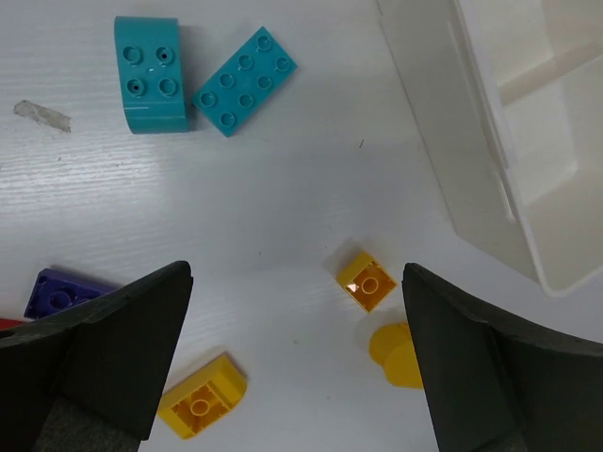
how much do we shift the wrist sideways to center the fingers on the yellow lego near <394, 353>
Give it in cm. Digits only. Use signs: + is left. -7.0
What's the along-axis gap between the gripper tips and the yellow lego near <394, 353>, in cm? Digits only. 2.3
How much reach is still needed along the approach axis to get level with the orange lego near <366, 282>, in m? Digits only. 0.063
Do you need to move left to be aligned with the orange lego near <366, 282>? no
